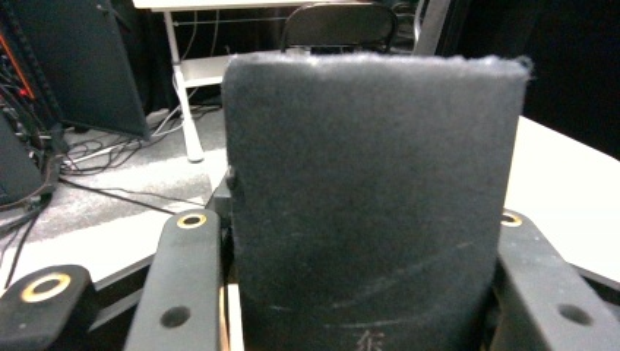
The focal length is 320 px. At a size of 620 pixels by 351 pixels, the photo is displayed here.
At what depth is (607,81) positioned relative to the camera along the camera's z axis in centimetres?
87.9

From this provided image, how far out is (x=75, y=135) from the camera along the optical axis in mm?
1687

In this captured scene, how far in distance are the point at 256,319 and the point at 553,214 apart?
12.00 inches

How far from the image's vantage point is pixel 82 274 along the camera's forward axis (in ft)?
0.20

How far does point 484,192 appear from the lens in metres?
0.06

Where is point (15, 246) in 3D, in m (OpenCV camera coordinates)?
(-1.053, 0.252, 1.127)

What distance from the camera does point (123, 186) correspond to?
140.9 cm

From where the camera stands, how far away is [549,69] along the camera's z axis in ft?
3.32

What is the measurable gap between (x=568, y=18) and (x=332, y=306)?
1.27m

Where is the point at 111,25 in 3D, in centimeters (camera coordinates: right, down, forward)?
(-76.4, -58.0, 121.4)

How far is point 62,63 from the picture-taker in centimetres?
139.4

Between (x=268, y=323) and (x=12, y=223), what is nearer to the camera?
(x=268, y=323)

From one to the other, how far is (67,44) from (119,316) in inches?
66.82

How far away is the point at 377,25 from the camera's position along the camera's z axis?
1223mm

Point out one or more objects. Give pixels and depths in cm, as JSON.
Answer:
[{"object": "black book", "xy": [373, 198], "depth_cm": 5.8}]

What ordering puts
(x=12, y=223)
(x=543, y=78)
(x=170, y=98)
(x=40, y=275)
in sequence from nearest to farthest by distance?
(x=40, y=275) < (x=543, y=78) < (x=12, y=223) < (x=170, y=98)

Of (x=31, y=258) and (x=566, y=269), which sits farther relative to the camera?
(x=31, y=258)
